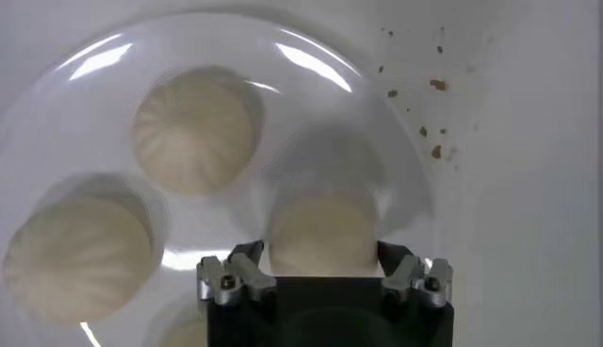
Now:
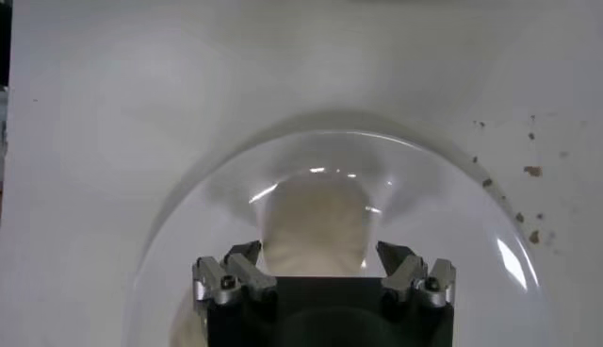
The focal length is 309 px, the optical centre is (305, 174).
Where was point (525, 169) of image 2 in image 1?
[431, 82]
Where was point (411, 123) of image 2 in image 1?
[315, 25]
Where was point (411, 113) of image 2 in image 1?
[315, 15]
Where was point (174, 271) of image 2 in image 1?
[36, 169]
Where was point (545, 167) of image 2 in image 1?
[451, 82]
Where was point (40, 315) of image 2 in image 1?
out of view
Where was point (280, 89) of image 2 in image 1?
out of view
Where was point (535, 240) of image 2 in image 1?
[437, 156]
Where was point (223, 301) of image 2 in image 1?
on the gripper
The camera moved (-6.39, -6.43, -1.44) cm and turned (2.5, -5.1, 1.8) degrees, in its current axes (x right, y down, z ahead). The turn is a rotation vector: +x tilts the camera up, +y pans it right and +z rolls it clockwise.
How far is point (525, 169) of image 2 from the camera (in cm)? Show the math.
Same point in image 1: (431, 82)
Lens distortion: small
With the camera's turn undone = (431, 82) rotated by (-2.5, 5.1, -1.8) degrees = (460, 89)
Shift in y = 89 - 169 = -80 px
Pixels from centre = 89 - 174 = -85 px
Depth = (focal length * move down - pixels from centre * move ahead) / shift = (309 * (-6.43) - (-85) * (-1.44)) / (-80) = (-1986.87 - 122.4) / (-80) = -2109.27 / (-80) = 26.4 cm
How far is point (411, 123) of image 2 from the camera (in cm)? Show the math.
Same point in image 1: (315, 25)
Lens distortion: small
With the camera's turn undone = (315, 25) rotated by (-2.5, 5.1, -1.8) degrees = (338, 40)
Shift in y = 40 - 123 = -83 px
Pixels from centre = 40 - 174 = -134 px
Depth = (focal length * move down - pixels from centre * move ahead) / shift = (309 * (-6.43) - (-134) * (-1.44)) / (-83) = (-1986.87 - 192.96) / (-83) = -2179.83 / (-83) = 26.3 cm
